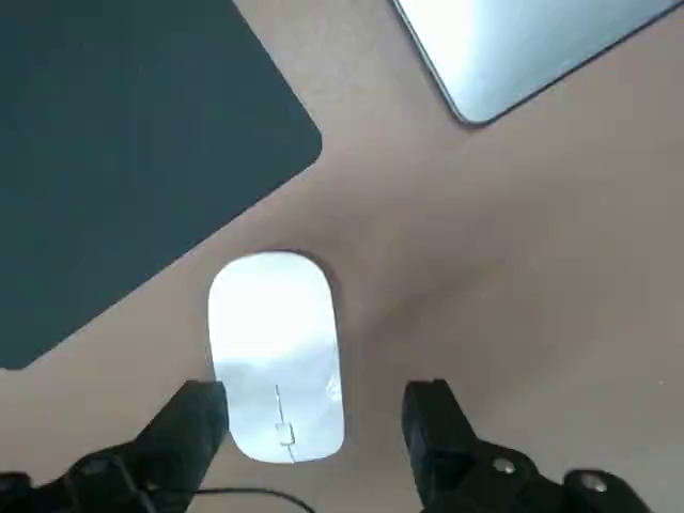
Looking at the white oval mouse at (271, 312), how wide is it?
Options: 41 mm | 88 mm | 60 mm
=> 60 mm
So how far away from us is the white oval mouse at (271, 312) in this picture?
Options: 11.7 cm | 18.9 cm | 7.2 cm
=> 18.9 cm
